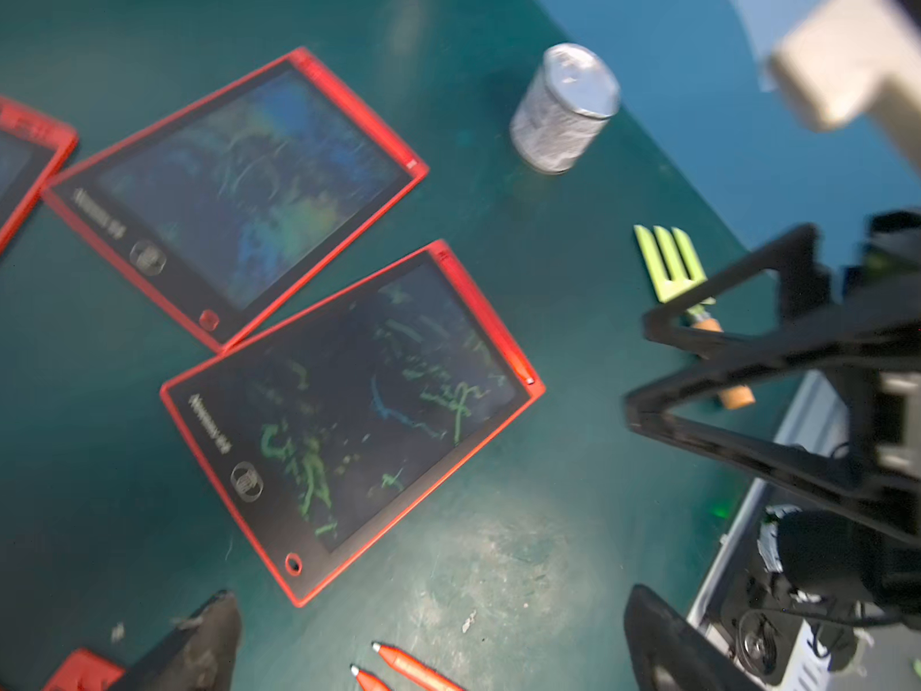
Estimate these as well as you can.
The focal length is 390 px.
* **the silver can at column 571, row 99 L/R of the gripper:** right
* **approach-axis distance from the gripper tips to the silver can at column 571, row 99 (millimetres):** 315
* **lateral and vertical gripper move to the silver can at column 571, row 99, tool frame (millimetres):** 114 to the right / 134 up
